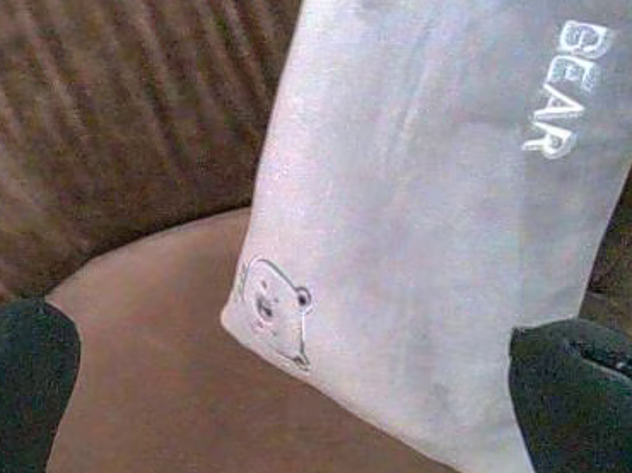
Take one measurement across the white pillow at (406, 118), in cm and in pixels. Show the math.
Actual size ≈ 21.1 cm
Opposite edges: (282, 77), (619, 190)
Apparent size = √((619 − 282)² + (190 − 77)²) = 355 px
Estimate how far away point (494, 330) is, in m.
0.406
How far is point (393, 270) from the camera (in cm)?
42.3
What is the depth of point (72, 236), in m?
0.749
